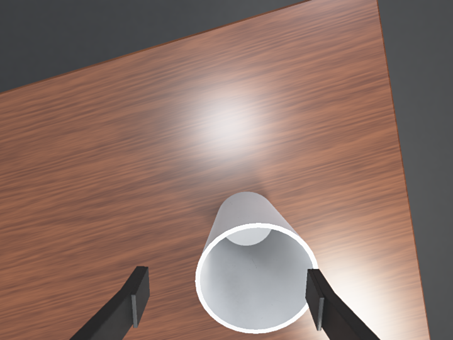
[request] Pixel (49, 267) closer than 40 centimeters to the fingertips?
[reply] yes
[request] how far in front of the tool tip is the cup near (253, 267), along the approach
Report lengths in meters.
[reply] About 0.119 meters, forward only.
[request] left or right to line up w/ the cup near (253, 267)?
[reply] Right for the cup near (253, 267).
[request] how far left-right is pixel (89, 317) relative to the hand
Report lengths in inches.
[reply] 6.1 inches left to line up with pixel (89, 317).
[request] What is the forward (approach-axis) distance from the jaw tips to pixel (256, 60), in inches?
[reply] 6.3 inches more.
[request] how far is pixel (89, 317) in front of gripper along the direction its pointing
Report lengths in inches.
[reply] Something like 6.1 inches.
